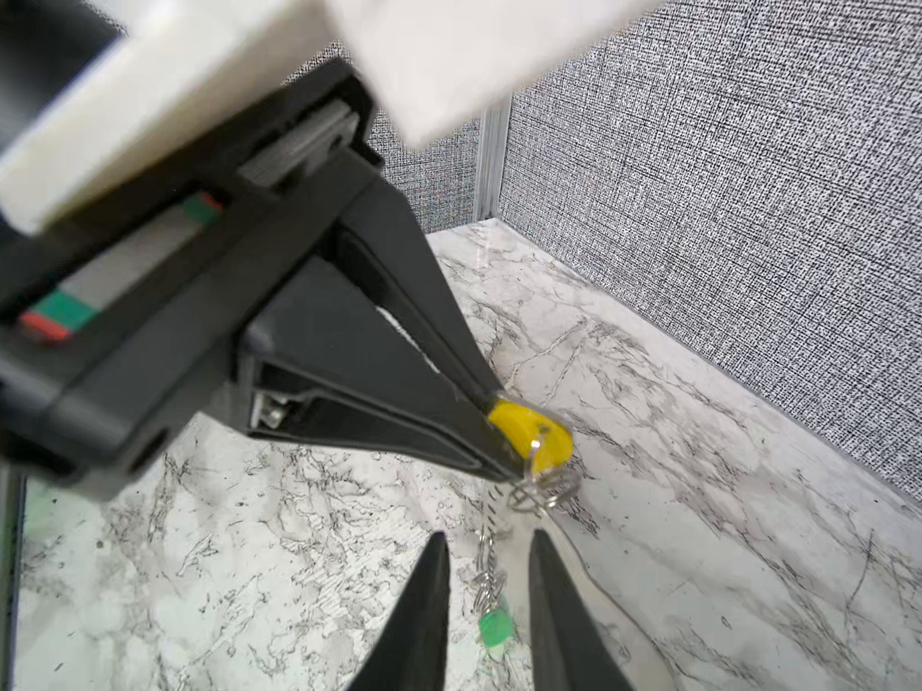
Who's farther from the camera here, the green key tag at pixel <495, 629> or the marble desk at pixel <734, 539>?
the marble desk
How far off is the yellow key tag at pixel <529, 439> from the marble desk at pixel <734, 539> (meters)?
0.382 meters
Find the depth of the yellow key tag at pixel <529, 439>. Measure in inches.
4.0 inches
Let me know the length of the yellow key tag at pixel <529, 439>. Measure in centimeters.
2.2 centimeters
